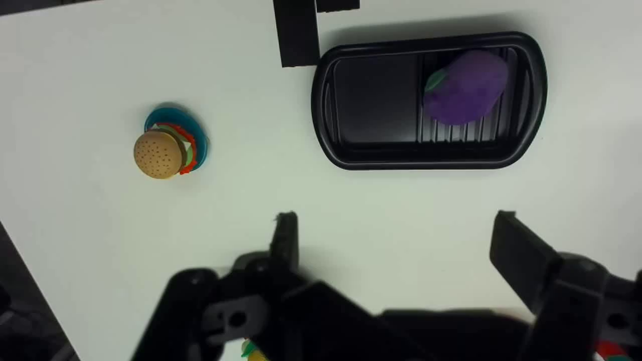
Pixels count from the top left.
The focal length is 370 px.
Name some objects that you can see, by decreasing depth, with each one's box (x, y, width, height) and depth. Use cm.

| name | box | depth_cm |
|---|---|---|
| blue plate | [144, 107, 64, 64] | 52.1 |
| toy hamburger | [134, 106, 73, 73] | 49.5 |
| black tray | [311, 32, 236, 138] | 46.5 |
| purple eggplant toy | [424, 50, 84, 75] | 37.4 |

